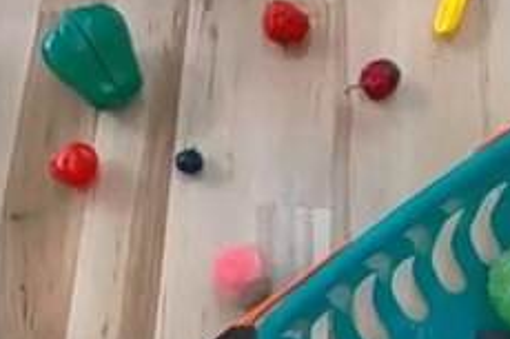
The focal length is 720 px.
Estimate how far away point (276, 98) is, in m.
0.42
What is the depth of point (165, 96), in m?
0.41
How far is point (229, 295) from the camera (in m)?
0.37
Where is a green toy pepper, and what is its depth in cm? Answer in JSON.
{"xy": [89, 52], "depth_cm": 37.3}
